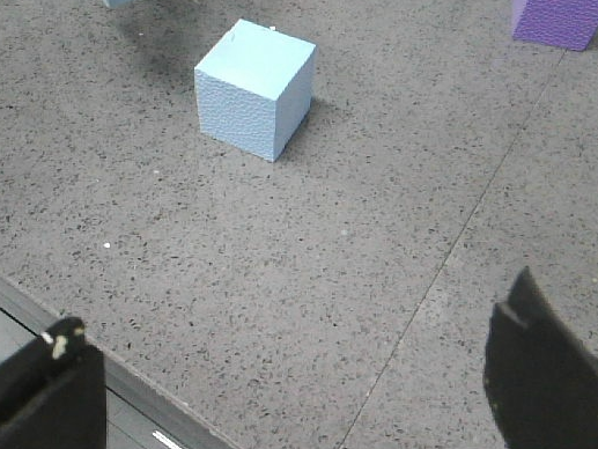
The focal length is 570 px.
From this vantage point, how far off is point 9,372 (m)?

Maybe 0.090 m.

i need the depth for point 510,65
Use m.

The camera is 0.471 m from point 510,65.

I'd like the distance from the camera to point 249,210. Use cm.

Close to 37.1 cm.

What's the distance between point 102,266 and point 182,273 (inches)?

Straight line: 1.9 in.

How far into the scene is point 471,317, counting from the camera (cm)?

Point 471,317 sits about 33.9 cm away.

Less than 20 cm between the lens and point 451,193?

No

